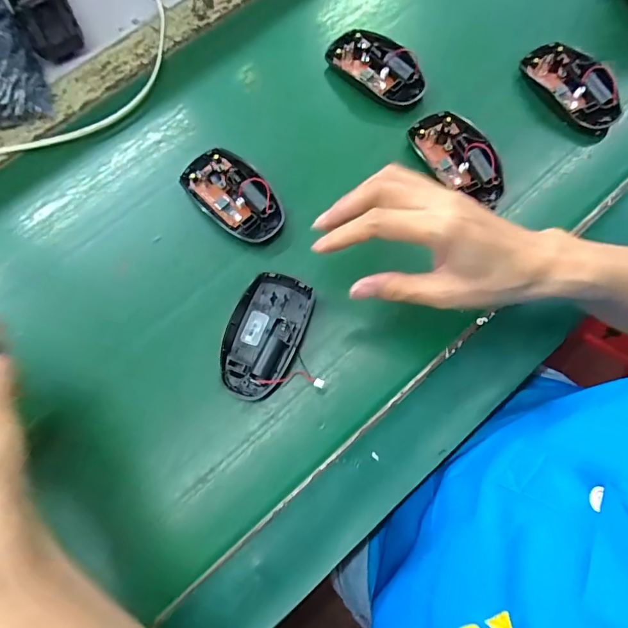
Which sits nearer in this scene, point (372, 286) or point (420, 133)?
point (372, 286)

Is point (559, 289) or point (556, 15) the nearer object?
point (559, 289)

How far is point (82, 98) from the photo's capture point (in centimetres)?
43.4

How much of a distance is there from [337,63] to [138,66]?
20.3 centimetres

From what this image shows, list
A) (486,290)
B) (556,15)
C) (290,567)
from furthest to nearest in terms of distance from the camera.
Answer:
1. (556,15)
2. (290,567)
3. (486,290)

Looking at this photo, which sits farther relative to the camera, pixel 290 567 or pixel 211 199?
pixel 211 199

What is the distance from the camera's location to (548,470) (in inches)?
8.52

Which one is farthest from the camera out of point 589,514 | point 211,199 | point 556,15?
point 556,15

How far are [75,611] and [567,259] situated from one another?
34.9 centimetres

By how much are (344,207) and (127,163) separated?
9.59 inches

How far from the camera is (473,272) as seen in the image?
26.5 cm

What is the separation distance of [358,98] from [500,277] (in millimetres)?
253

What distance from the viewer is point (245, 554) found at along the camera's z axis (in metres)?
0.308

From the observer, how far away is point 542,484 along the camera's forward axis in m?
0.211

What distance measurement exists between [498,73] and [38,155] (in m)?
0.739

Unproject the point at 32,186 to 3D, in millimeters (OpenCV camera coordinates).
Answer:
(-267, -121, 411)

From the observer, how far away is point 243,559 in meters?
0.307

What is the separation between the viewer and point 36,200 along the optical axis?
0.411 m

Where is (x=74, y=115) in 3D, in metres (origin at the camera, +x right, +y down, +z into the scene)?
(-0.236, -0.195, 0.427)

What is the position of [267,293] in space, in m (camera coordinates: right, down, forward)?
(-0.039, -0.018, 0.368)

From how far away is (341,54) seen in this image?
43.2 centimetres

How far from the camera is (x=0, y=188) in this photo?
0.411 meters

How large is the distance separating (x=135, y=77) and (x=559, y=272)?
43.1 centimetres
